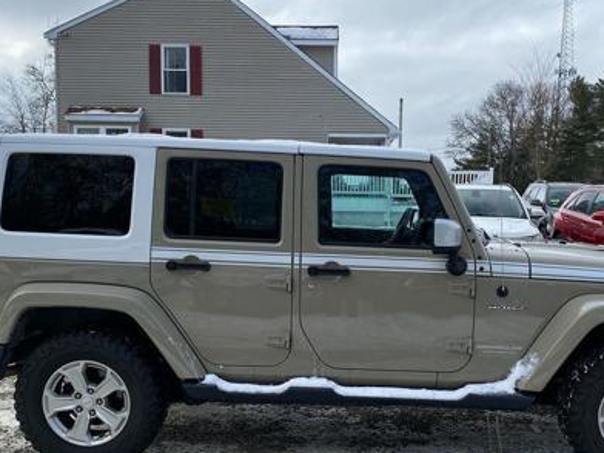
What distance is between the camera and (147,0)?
932 inches

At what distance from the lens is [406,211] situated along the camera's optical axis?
13.2ft

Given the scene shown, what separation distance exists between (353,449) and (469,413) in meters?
1.18

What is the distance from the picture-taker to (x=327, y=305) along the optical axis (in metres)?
3.97

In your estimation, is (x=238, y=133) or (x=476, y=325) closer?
(x=476, y=325)

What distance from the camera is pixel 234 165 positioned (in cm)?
406

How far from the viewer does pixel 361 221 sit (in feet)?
13.2

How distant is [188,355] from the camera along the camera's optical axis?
4.02 m

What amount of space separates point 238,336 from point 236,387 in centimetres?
29

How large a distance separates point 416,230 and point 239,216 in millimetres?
1007

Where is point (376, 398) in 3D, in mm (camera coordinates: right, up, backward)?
(421, -968, -3921)

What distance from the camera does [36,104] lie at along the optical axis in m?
49.7

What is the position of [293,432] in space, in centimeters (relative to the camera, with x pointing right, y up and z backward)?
(-6, -140, -475)

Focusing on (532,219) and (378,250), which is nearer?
(378,250)

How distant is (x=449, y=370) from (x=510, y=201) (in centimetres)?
806

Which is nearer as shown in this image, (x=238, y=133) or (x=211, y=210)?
(x=211, y=210)

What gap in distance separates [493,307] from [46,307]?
251cm

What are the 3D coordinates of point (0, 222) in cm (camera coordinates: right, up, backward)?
(-169, 2, -412)

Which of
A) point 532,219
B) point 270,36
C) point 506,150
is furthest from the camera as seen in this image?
point 506,150

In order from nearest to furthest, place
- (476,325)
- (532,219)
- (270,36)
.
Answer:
(476,325), (532,219), (270,36)

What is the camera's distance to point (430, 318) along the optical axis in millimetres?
3923

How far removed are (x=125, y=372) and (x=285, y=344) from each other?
0.91 metres

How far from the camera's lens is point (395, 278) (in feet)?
12.9
